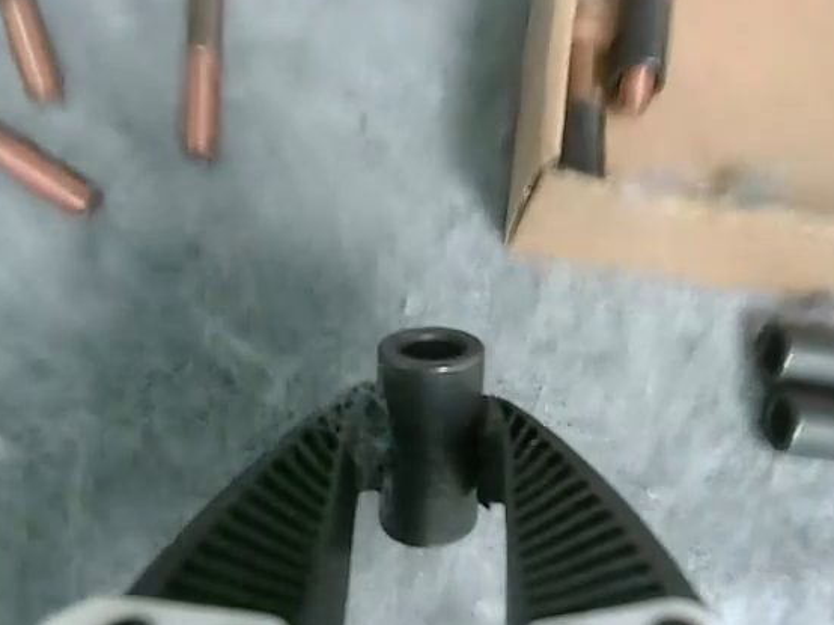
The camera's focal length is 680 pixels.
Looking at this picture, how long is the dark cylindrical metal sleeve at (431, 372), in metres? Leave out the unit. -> 0.038
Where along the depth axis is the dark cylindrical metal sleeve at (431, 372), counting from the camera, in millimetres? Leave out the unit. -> 109
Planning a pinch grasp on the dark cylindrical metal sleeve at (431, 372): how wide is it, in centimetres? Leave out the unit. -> 1.5
